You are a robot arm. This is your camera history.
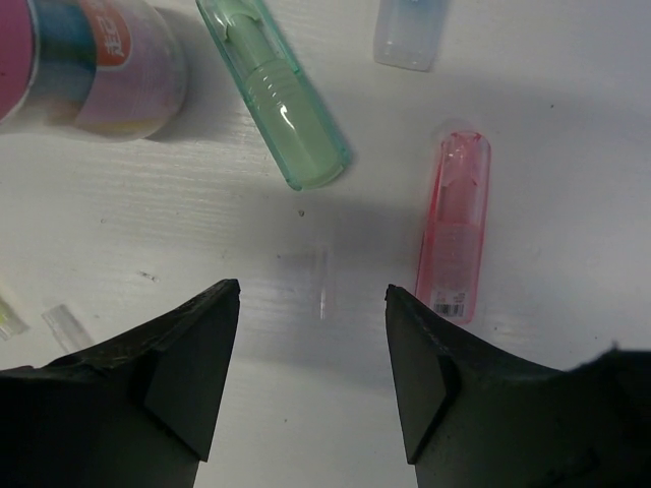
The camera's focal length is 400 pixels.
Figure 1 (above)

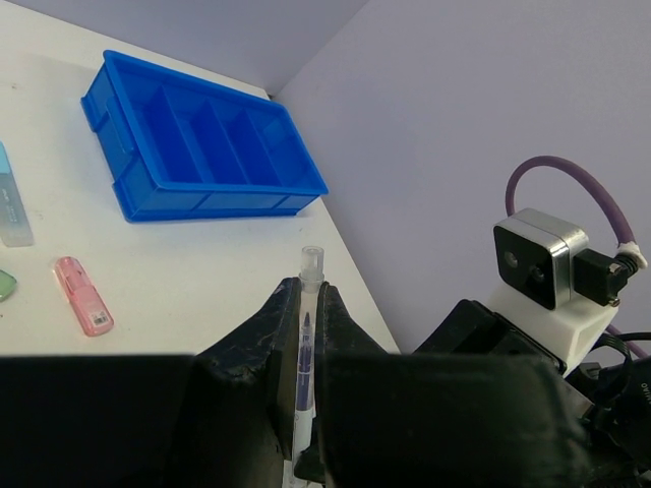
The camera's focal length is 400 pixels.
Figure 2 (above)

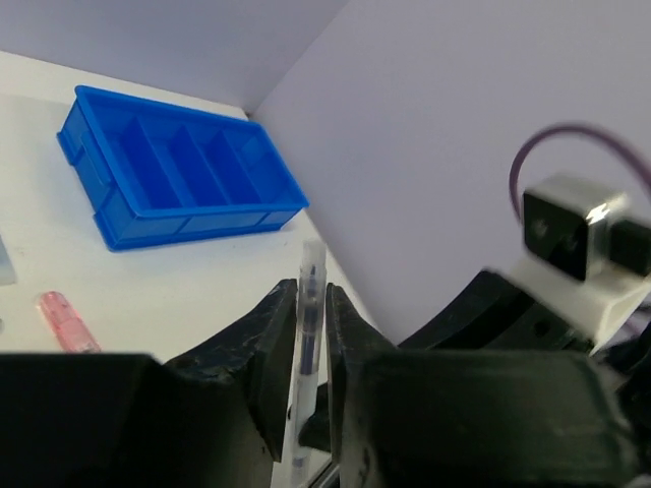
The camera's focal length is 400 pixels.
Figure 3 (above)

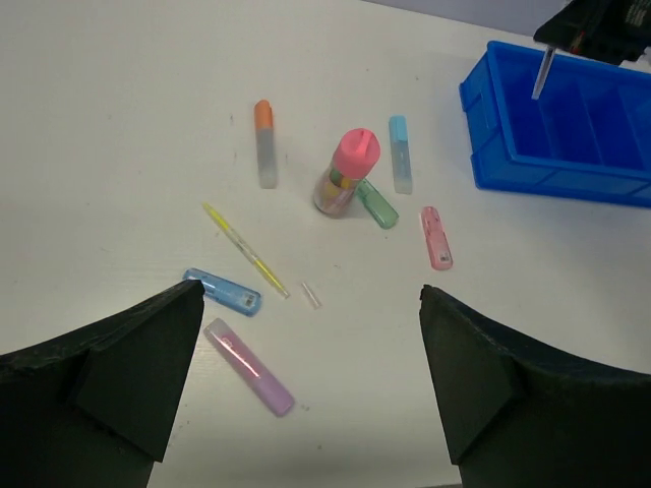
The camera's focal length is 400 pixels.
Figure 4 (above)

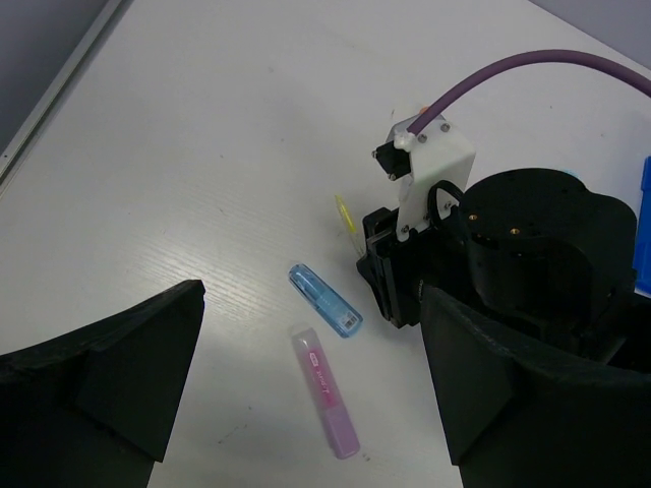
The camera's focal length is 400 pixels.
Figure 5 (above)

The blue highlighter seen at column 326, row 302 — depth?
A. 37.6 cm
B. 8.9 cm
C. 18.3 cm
A
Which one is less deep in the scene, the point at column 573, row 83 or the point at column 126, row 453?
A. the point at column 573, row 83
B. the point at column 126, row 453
B
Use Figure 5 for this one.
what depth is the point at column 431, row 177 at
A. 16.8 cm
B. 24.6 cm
B
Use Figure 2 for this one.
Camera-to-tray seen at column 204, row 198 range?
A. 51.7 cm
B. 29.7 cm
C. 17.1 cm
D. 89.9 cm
A
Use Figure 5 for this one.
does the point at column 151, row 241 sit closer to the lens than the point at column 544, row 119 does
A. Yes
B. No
A
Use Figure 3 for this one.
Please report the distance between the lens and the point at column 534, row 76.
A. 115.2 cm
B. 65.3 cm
B
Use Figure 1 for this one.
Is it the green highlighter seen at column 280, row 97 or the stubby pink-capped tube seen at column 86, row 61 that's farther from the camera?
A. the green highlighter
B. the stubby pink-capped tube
A
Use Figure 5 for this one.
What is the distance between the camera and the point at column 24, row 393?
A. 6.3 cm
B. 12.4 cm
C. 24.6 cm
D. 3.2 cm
A
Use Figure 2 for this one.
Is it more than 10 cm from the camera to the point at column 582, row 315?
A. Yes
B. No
A
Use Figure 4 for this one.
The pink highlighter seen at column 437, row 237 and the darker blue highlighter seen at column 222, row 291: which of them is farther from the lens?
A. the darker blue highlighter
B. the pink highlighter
B
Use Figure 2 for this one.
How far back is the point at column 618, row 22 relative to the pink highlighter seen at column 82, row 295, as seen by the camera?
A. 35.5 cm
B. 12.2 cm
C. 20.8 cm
C
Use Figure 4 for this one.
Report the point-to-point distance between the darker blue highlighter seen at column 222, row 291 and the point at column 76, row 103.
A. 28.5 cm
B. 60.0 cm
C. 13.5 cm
A
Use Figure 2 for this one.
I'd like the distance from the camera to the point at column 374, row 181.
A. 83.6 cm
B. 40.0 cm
A
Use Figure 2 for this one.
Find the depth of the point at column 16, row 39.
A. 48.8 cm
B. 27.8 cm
A
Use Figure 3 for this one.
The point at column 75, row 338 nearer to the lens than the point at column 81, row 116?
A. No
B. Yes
B
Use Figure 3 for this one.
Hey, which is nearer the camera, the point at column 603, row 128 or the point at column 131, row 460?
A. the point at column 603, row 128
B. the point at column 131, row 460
B
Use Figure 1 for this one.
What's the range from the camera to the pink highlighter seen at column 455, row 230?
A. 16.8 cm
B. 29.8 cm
A
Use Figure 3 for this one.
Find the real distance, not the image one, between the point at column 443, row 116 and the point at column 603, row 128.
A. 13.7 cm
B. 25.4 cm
B
